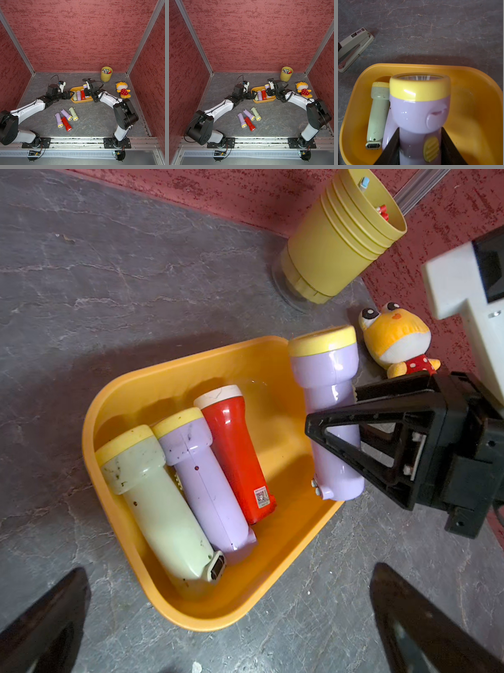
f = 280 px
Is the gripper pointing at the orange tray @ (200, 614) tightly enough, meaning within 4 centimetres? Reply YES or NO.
NO.

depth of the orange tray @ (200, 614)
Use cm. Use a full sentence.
The distance from the camera to the orange tray @ (200, 614) is 17.1 centimetres.

